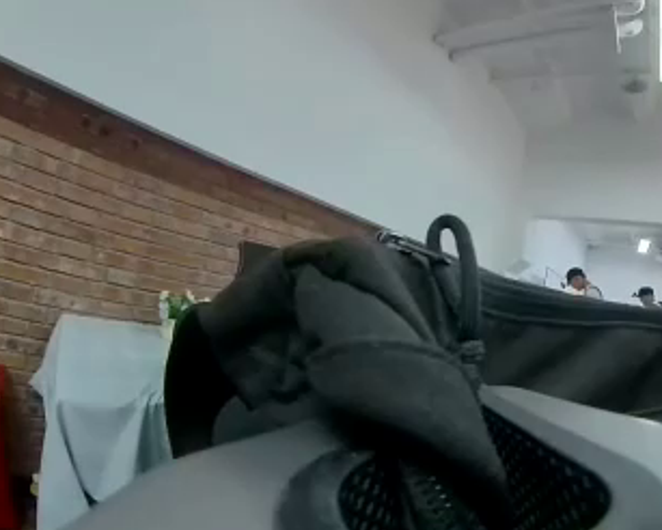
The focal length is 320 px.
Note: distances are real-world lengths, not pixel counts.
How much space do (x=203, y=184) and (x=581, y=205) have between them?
3.027 m

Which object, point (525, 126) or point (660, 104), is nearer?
point (660, 104)

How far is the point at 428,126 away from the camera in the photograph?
6.151 ft

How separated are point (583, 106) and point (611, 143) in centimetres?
46.7

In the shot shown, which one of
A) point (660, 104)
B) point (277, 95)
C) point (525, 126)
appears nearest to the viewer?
point (277, 95)

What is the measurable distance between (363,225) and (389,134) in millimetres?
531

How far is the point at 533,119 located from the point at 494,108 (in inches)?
26.42

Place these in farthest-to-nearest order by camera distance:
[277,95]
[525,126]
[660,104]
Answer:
[525,126]
[660,104]
[277,95]

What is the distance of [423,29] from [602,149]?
2127mm

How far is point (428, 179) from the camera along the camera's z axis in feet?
6.474

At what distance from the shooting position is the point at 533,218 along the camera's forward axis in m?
2.803

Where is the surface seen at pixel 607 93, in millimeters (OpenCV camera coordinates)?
(2325, -1546, 1916)

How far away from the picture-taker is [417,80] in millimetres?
1746

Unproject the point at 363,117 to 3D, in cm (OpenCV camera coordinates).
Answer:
(13.1, -74.5, 156.8)

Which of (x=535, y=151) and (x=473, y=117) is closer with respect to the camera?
(x=473, y=117)

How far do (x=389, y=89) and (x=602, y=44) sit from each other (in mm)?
1589

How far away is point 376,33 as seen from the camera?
1.486 metres

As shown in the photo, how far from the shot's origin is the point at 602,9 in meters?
0.941

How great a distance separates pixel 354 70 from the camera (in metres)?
1.472

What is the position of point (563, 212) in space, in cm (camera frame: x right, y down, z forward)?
(218.8, -49.1, 253.1)

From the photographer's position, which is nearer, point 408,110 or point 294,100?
point 294,100

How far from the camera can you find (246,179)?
1.415 m

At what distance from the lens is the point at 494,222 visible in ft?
8.735
